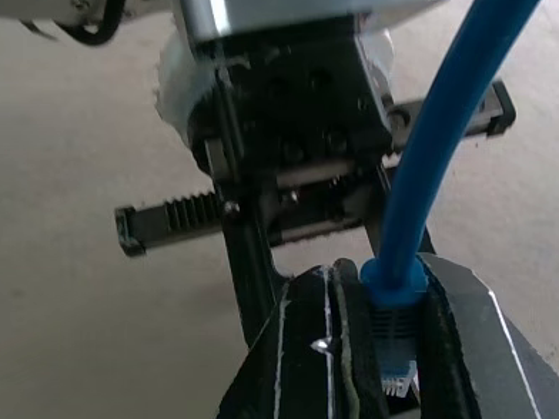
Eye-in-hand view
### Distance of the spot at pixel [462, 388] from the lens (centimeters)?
6.2 cm.

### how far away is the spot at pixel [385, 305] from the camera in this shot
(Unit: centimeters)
8.0 cm.

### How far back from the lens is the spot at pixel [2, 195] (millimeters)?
227 mm.

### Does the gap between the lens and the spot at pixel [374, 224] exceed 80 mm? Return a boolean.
True

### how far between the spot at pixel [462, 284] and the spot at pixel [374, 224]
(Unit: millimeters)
76 mm.

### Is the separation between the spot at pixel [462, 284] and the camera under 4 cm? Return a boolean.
False

